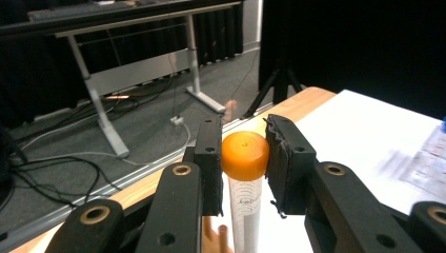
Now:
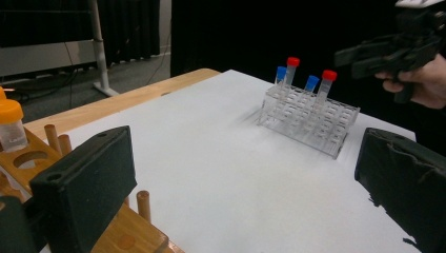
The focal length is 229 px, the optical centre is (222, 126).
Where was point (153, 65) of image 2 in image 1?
[237, 65]
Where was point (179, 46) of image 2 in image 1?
[268, 49]
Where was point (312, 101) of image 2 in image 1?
out of view
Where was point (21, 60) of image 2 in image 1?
[134, 74]
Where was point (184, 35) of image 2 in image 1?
[274, 36]
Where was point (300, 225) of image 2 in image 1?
out of view
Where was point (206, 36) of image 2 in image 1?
[299, 35]
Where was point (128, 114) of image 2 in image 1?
hidden
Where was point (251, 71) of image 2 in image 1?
[355, 73]
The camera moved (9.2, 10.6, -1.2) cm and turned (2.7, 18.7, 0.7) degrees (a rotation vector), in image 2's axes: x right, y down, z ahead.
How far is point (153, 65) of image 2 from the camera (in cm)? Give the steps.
In image 1: (237, 65)
Lens distortion: small
Corrected for the turn = (237, 65) rotated by (-2.7, -18.7, -0.7) degrees = (160, 75)
Disparity in y = 75 - 65 = 10 px
Pixels from centre = 75 - 126 = -51 px
Depth = (focal length × move down - pixels from centre × move ahead) / disparity = (229 × 10.6 - (-51) × (-1.2)) / 10 = (2427.4 - 61.2) / 10 = 2366.2 / 10 = 236.6 cm
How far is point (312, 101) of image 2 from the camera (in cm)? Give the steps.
In image 1: out of view, so can't triangulate
Depth by eye ≈ 40.7 cm
